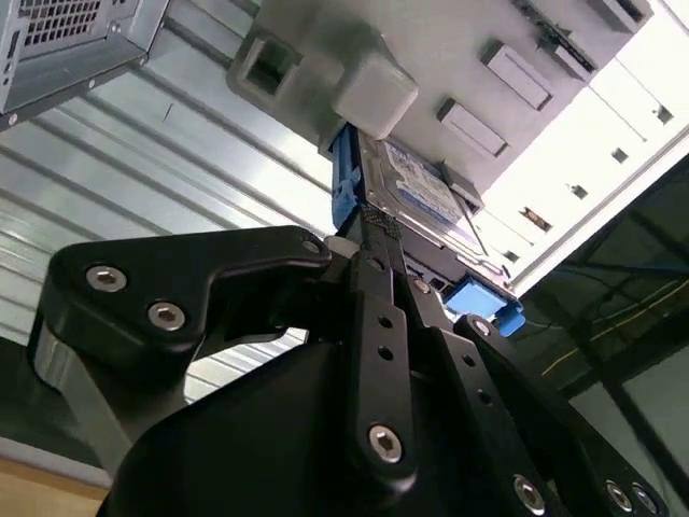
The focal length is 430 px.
How far away does the spot at pixel (549, 168) sit from the point where this was shot? Tell me briefly.
The depth is 35.4 cm.
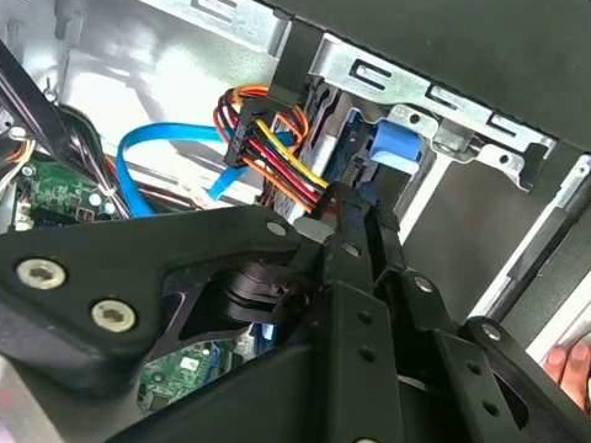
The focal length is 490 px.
How far away does the spot at pixel (494, 330) sit from the point where this was shot? Tell me briefly.
The depth is 11.6 cm.
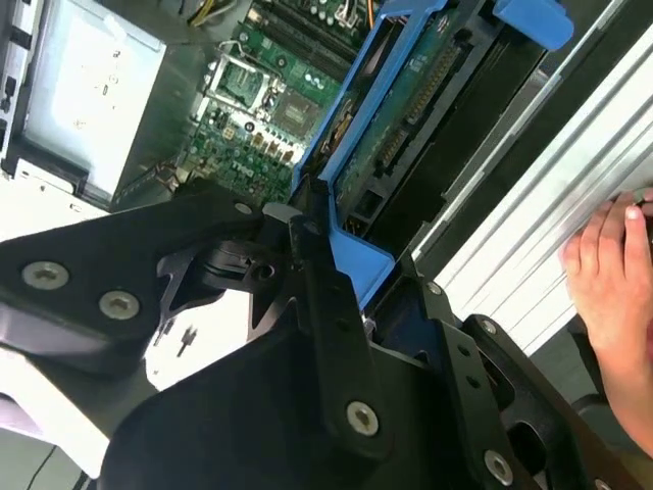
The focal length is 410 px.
How far away does the spot at pixel (389, 273) sit from the point where this was shot? Tell me briefly.
The depth is 13.6 cm.
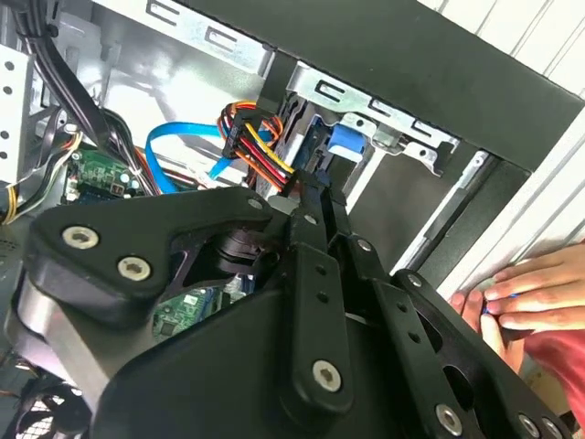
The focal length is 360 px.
How far away does the spot at pixel (371, 126) sit from the point where this was shot? Tell me briefly.
The depth is 16.8 cm.
